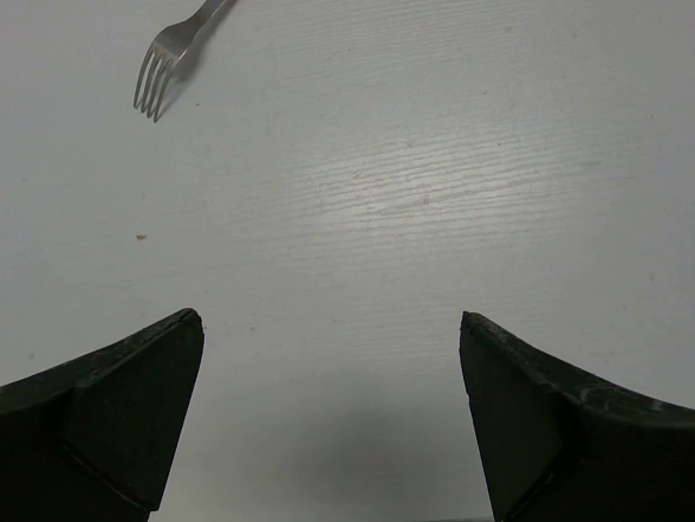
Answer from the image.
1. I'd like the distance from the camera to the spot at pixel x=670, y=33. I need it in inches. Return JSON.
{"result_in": 11.2}
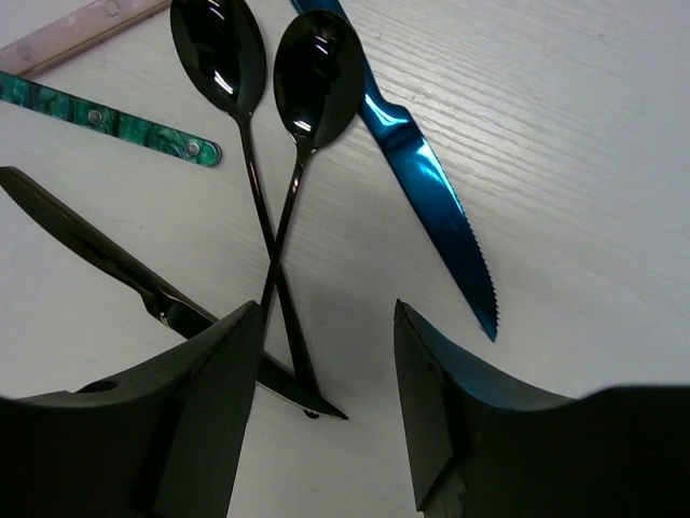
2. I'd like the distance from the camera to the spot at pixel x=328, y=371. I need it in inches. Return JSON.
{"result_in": 8.7}
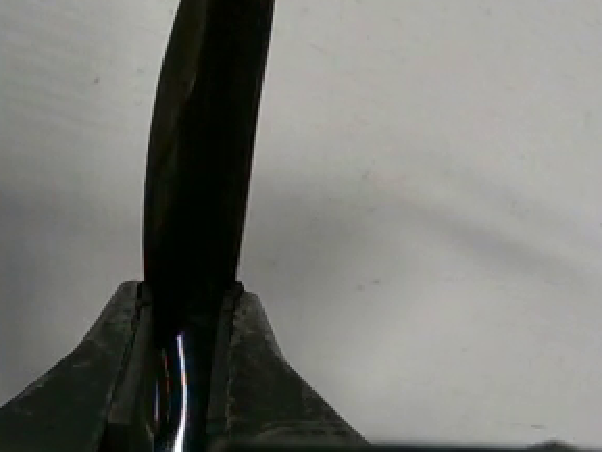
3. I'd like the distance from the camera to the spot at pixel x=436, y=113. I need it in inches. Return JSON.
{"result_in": 10.1}
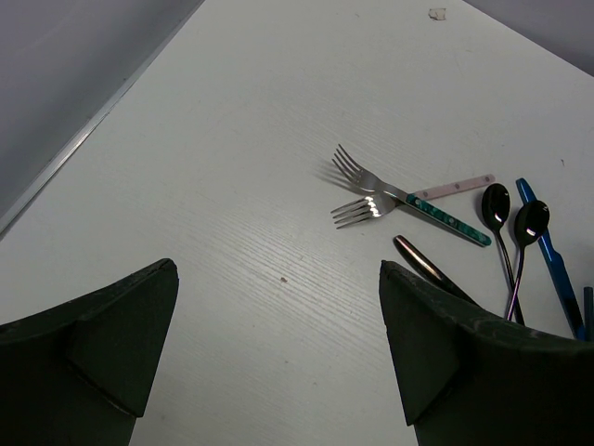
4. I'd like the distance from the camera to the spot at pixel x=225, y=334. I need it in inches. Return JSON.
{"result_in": 13.7}
